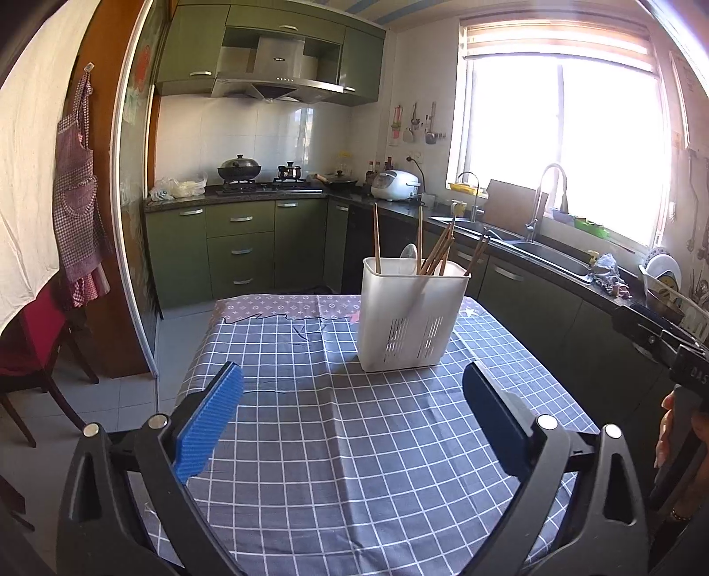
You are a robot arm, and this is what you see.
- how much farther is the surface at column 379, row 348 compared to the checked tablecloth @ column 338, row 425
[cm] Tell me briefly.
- About 7.2 cm.
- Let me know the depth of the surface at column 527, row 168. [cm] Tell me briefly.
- 121.8 cm, roughly.
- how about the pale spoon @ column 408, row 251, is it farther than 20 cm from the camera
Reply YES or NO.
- YES
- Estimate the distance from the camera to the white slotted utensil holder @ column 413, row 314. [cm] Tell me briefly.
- About 35.0 cm.
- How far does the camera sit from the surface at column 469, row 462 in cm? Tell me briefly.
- I'd say 24.8 cm.
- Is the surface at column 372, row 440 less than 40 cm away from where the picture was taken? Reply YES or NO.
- YES
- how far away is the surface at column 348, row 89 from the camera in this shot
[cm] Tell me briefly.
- The surface at column 348, row 89 sits about 167.6 cm away.
